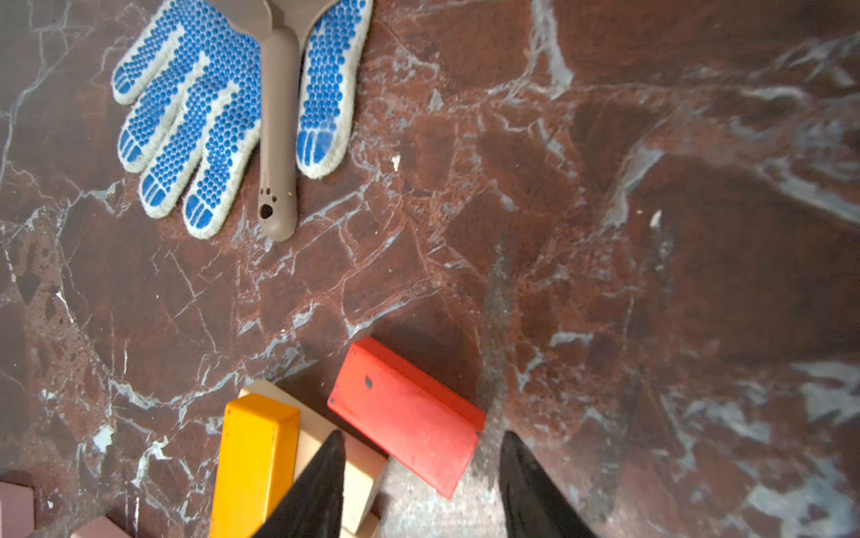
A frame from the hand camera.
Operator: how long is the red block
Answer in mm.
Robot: 59
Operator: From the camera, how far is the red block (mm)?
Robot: 116
